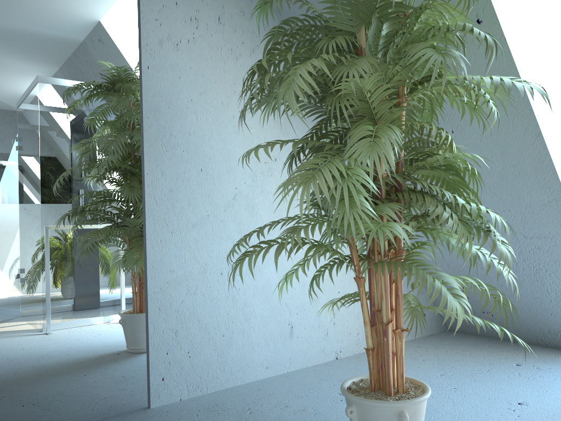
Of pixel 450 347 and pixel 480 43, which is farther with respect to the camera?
pixel 450 347

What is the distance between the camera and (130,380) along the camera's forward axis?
2.13 m

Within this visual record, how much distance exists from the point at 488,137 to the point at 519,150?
0.49ft

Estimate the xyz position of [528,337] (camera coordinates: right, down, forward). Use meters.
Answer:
(1.54, 0.79, 3.01)

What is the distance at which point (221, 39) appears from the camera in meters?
2.48

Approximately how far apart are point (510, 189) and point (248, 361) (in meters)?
1.58

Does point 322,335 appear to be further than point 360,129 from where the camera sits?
Yes

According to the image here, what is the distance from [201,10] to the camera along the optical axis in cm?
242

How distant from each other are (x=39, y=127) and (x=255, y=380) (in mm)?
1570

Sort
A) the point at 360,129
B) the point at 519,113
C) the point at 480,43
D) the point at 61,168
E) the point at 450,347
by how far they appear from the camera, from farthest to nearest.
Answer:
the point at 450,347, the point at 519,113, the point at 61,168, the point at 360,129, the point at 480,43

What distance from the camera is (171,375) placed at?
7.31ft

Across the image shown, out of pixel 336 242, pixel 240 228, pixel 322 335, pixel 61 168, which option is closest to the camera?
pixel 336 242

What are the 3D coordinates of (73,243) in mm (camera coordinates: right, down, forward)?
(-858, 138, 2016)

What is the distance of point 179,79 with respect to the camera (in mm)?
2324

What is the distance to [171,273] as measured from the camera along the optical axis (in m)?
2.25

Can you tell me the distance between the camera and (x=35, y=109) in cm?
195

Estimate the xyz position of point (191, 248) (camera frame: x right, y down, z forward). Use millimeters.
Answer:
(-425, 179, 2320)

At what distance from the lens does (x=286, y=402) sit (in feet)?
7.15

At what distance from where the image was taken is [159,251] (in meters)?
2.22

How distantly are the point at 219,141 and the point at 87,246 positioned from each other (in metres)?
0.81

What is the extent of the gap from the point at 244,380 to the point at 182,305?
21.0 inches

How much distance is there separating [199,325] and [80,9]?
1.51 meters

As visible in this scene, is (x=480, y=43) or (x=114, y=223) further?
(x=114, y=223)
